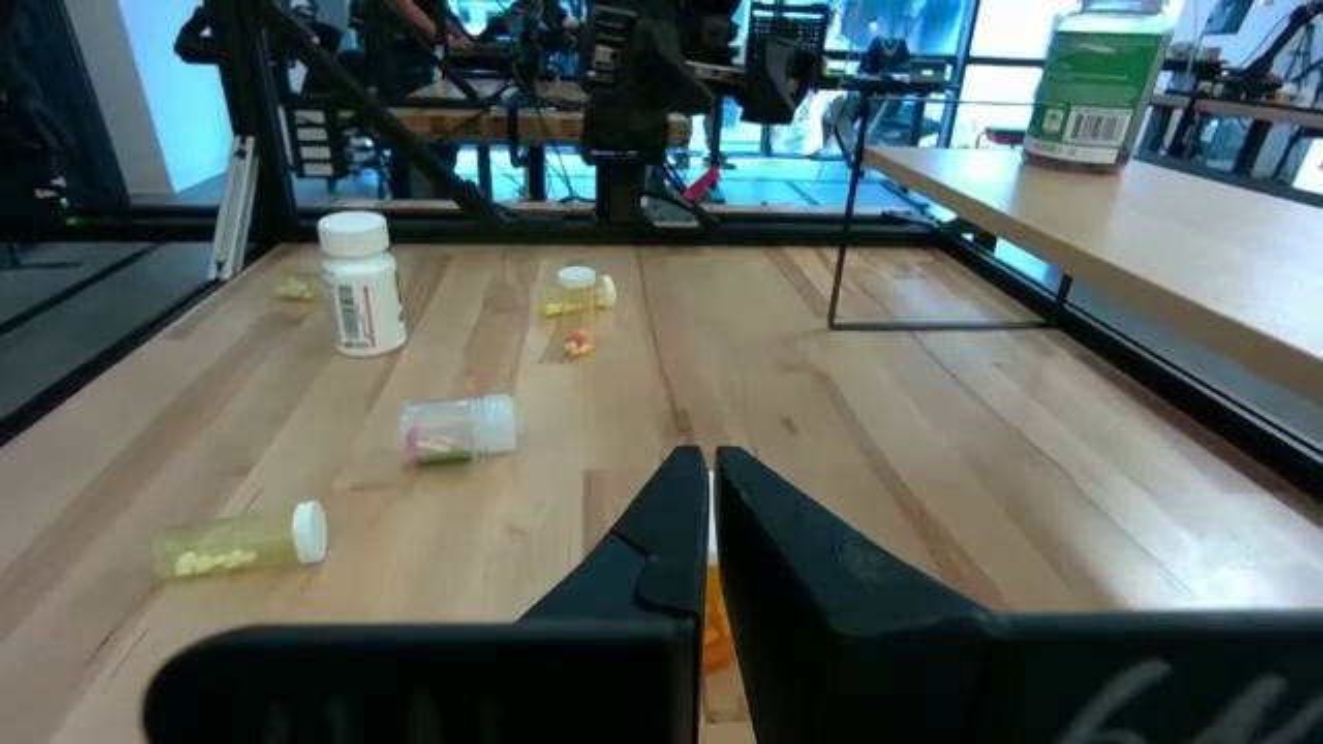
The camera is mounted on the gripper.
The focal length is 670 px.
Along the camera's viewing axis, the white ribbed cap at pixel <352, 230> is 44.5 cm out.
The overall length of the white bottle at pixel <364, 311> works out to 10.1 cm.
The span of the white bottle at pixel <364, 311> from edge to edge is 4.4 cm.
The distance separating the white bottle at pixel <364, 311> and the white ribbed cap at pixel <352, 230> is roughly 5.7 cm.
